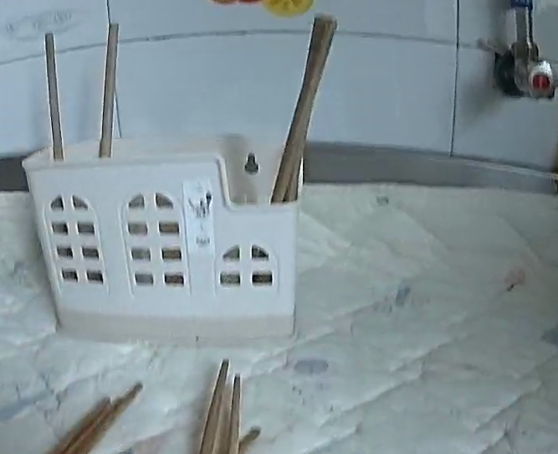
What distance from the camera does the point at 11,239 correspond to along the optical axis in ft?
1.71

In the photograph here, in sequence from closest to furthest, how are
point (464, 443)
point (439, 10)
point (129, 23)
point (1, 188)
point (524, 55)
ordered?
point (464, 443) → point (524, 55) → point (439, 10) → point (129, 23) → point (1, 188)

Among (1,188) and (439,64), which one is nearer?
(439,64)

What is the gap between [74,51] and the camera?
0.49 metres

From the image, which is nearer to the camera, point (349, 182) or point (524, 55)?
point (524, 55)

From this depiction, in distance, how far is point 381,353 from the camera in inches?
14.27

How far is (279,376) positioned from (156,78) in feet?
1.04

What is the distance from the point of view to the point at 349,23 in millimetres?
453

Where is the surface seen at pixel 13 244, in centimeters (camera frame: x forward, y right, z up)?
(52.0, -29.2, -0.8)

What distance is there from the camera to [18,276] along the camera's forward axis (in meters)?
0.47

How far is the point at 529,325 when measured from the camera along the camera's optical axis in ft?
1.32

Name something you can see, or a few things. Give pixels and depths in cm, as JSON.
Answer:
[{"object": "mat", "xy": [466, 411], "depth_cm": 30.2}]

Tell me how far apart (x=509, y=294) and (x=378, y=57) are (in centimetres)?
24.7

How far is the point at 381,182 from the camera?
18.81 inches

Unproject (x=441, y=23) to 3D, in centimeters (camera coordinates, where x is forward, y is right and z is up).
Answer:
(44.1, 15.2, 19.6)

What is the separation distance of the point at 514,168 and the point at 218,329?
0.32 meters

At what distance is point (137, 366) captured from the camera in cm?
34.1

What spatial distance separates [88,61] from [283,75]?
0.20 m
